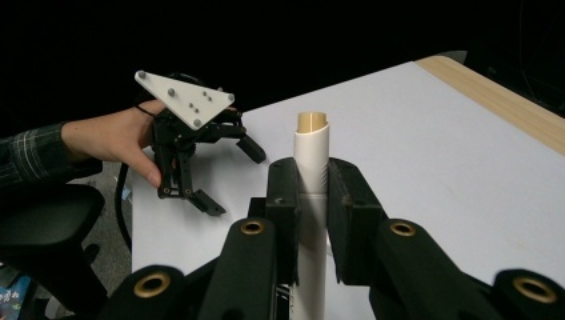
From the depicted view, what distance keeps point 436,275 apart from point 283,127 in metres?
0.392

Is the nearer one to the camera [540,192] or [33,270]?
[540,192]

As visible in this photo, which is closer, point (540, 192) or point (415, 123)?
point (540, 192)

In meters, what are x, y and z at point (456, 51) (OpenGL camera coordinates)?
(0.872, 0.543, -1.439)

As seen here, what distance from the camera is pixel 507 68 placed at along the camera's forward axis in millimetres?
1437

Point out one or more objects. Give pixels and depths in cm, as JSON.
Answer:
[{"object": "tube", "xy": [311, 156], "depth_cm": 9.6}]

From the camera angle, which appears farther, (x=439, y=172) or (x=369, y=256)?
(x=439, y=172)

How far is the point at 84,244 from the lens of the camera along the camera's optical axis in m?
1.090

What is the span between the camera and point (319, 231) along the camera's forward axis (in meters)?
0.103

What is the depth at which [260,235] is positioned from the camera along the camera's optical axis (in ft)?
0.215

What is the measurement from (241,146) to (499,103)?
16.22 inches

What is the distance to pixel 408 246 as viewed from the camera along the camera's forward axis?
0.062 metres

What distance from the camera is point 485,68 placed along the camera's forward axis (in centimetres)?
150.6

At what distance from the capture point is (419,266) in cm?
5.6

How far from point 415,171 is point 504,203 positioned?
0.094 m

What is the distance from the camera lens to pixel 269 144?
41.5 cm

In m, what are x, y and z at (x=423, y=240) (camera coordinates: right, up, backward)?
(0.031, -0.018, -0.063)

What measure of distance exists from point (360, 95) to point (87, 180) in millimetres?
1339
